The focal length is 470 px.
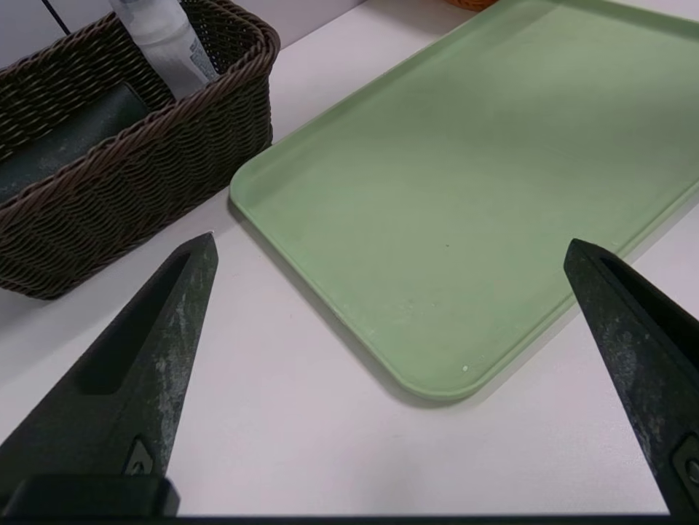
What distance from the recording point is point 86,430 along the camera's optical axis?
0.218 ft

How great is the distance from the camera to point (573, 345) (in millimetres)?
257

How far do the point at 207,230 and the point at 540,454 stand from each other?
288mm

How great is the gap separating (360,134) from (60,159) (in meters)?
0.246

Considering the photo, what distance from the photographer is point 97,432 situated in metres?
0.066

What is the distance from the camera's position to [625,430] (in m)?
0.226

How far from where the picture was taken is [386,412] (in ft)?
0.852

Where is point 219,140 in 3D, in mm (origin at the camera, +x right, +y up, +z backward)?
(-101, 95, -365)

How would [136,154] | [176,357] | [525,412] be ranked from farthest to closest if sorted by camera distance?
[136,154], [525,412], [176,357]

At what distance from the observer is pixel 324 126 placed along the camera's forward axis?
0.425 meters

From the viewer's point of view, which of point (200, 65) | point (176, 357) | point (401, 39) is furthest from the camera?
point (401, 39)

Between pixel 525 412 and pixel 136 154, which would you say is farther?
pixel 136 154

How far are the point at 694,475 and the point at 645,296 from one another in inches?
1.31

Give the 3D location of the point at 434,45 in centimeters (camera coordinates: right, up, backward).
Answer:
(8.3, 21.1, -45.5)

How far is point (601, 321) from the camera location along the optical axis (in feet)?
0.339

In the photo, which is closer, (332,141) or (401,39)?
(332,141)

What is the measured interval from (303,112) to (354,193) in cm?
13.8

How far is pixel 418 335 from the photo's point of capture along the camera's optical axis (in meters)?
0.281

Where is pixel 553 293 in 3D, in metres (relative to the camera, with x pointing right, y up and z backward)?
(0.121, -0.018, -0.277)

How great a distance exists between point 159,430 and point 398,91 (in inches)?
16.06

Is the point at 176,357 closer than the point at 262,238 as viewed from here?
Yes

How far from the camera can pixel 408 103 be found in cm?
42.3

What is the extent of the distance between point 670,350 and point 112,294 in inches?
14.73
